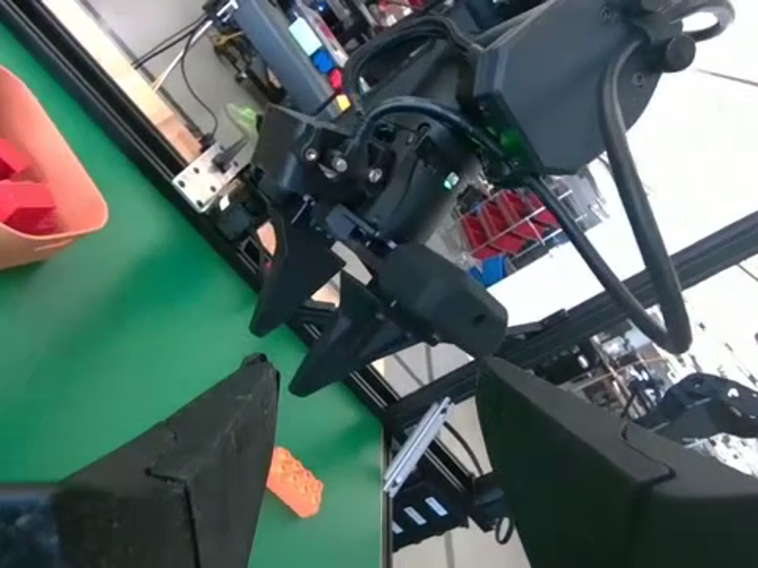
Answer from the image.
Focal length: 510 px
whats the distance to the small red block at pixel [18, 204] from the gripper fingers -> 0.326 metres
